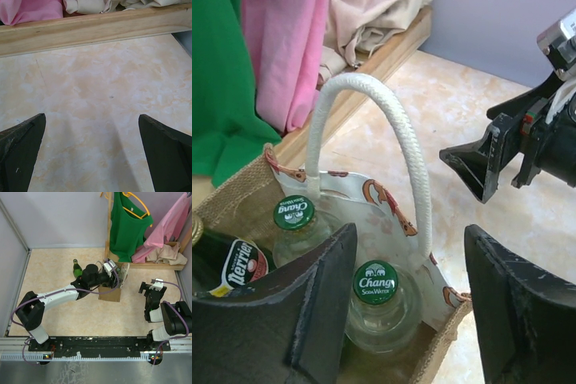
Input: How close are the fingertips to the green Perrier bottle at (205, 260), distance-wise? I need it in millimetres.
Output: about 149 millimeters
